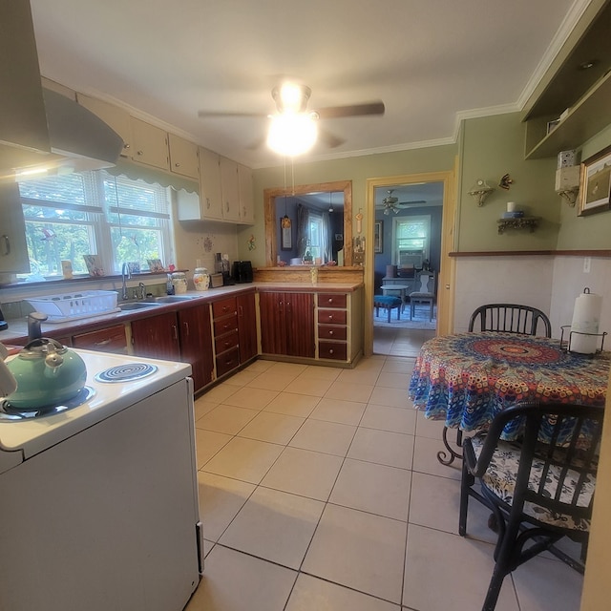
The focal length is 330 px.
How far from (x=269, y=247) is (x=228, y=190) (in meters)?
0.91

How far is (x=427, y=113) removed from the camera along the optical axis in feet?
9.25

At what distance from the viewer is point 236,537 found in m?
1.52

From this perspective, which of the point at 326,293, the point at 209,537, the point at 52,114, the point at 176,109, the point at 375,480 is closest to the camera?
the point at 52,114

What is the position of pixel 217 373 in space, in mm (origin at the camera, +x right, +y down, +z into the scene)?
(-871, 673, 3240)

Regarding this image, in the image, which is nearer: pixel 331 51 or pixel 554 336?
pixel 331 51

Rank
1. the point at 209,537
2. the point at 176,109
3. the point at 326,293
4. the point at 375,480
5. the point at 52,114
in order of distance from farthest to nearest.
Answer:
the point at 326,293, the point at 176,109, the point at 375,480, the point at 209,537, the point at 52,114

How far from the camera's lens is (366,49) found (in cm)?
193

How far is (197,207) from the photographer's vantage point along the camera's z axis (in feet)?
11.2

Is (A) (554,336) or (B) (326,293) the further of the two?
(B) (326,293)

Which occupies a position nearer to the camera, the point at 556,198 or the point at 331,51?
the point at 331,51

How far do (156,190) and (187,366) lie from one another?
2.70 metres

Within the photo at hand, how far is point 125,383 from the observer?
1.03m

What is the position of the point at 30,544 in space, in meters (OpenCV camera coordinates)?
(-0.61, 0.53, 0.73)

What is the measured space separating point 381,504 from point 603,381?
1.14m

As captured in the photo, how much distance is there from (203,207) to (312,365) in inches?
82.2

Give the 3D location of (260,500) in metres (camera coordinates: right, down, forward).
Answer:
(-0.24, 1.03, 1.74)

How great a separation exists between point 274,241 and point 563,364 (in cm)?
351

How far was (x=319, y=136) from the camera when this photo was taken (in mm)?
3262

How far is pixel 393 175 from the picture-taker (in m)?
3.73

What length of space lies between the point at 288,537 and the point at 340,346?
2259 mm

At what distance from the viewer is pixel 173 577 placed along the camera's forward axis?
1.16 metres

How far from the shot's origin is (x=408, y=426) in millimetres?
2457
